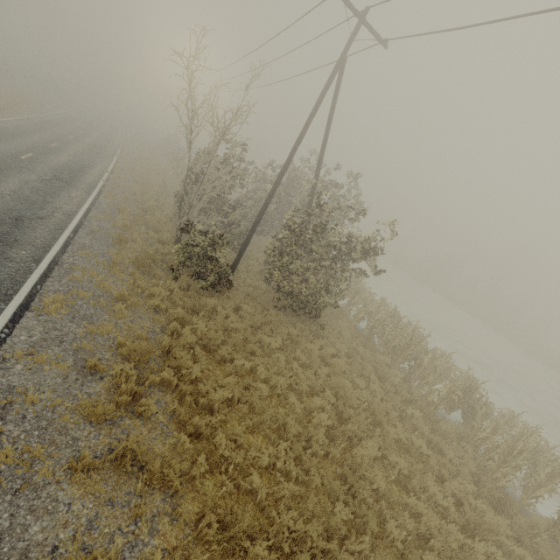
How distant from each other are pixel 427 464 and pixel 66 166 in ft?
76.6

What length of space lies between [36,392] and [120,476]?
7.75 ft

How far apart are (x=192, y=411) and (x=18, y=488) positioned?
10.2 feet

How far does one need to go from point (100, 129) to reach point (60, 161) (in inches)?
963

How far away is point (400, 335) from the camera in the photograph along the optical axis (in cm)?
1420

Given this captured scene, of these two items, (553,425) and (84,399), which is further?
(553,425)

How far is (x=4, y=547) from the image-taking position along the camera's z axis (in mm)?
3586

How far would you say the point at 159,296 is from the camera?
9531mm

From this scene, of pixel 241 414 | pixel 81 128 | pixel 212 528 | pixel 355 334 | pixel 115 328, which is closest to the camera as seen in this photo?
pixel 212 528

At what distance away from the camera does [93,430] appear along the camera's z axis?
17.2 feet

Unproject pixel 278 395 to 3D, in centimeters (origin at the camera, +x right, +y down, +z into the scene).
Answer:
(-4, 343, 835)

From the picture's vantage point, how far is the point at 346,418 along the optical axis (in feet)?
28.0

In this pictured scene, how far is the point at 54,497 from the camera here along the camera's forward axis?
4195mm

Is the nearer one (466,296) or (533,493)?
(533,493)

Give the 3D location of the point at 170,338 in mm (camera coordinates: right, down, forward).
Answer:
(-3196, 1693, 8148)

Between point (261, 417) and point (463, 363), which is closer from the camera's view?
point (261, 417)

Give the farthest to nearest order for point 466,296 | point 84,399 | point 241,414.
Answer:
point 466,296, point 241,414, point 84,399

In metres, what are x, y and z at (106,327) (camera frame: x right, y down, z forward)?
(-4.61, 1.27, 7.43)

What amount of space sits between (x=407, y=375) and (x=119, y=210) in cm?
1677

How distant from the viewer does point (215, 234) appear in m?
11.2

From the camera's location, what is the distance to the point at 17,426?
477 cm
